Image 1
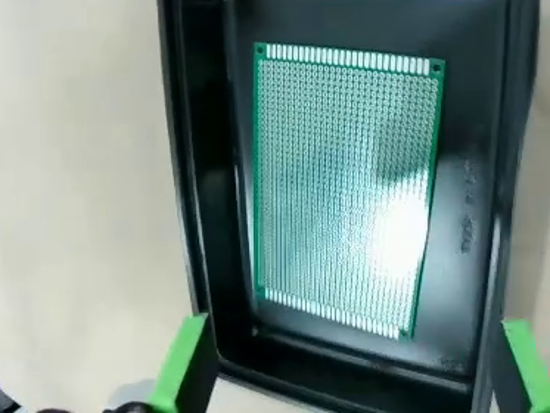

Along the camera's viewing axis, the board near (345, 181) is 21.2 cm out.
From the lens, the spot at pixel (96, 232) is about 31.5 cm away.
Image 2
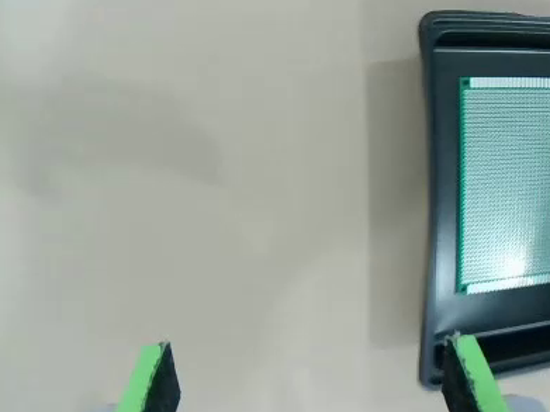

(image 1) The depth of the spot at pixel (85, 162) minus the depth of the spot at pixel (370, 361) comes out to 6.4 cm.
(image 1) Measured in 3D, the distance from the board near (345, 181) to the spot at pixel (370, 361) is 8.7 cm.
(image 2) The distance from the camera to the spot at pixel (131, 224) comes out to 25.4 cm.
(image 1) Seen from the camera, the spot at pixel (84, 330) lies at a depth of 36.6 cm.
